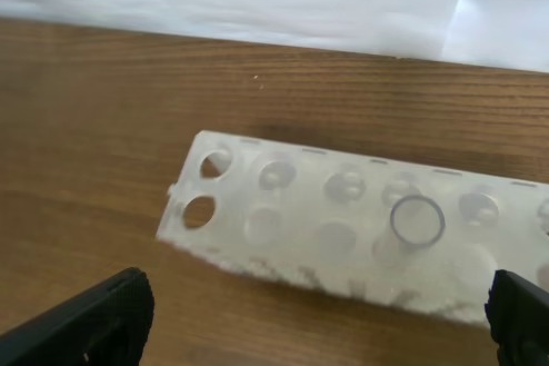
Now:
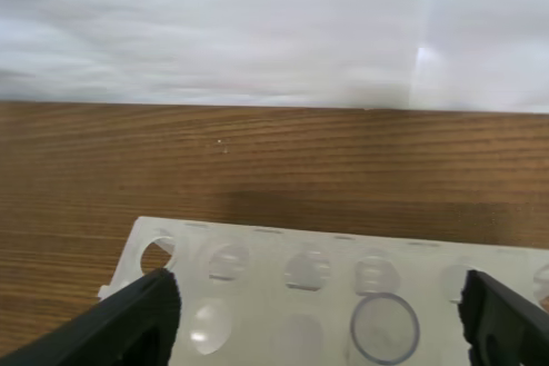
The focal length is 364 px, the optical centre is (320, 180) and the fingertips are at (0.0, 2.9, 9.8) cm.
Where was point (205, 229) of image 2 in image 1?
[257, 145]
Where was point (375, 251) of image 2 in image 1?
[404, 175]
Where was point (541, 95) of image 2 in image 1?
out of view
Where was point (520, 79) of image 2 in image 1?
out of view
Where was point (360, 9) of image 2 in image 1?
out of view
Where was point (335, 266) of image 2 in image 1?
[368, 186]
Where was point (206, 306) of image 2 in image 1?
[257, 209]
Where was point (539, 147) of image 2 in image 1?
out of view
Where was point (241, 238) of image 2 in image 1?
[290, 156]
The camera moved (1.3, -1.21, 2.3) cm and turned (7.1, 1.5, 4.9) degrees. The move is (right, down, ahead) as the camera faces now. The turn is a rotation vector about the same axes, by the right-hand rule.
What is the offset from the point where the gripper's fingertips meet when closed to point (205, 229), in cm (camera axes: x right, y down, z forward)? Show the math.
In image 1: (257, 145)
Lens distortion: small
Corrected for the turn = (257, 145) rotated by (-7.1, -1.5, -4.9) degrees = (247, 196)
Shift in x = 247 - 205 = 42 px
Pixels from centre = 247 - 320 = -73 px
Depth = (focal length × move right - pixels from centre × move ahead) / shift = (364 × 1.3 - (-73) × 2.3) / 42 = (473.2 - (-167.9)) / 42 = 641.1 / 42 = 15.3 cm
Right of the camera = (x - centre x) × depth / focal length = (205 - 320) × 15.3 / 364 = -4.8 cm
Down from the camera = (y - centre y) × depth / focal length = (229 - 180) × 15.3 / 364 = 2.1 cm
From the fingertips = (right, down, depth) - fingertips = (-4.8, 2.1, 15.3) - (0.0, 2.9, 9.8) = (-4.8, -0.8, 5.5) cm
Between the fingers? no
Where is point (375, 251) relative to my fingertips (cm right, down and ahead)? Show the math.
In image 1: (404, 175)
Lens distortion: small
Corrected for the turn = (404, 175) rotated by (-7.1, -1.5, -4.9) degrees = (396, 213)
Shift in y = 213 - 251 = -38 px
Pixels from centre = 213 - 180 = 33 px
Depth = (focal length × move down - pixels from centre × move ahead) / shift = (364 × (-1.21) - 33 × 2.3) / (-38) = (-440.44 - 75.9) / (-38) = -516.34 / (-38) = 13.6 cm
Right of the camera = (x - centre x) × depth / focal length = (375 - 320) × 13.6 / 364 = 2.1 cm
Down from the camera = (y - centre y) × depth / focal length = (251 - 180) × 13.6 / 364 = 2.7 cm
From the fingertips = (right, down, depth) - fingertips = (2.1, 2.7, 13.6) - (0.0, 2.9, 9.8) = (2.1, -0.2, 3.8) cm
Between the fingers? no
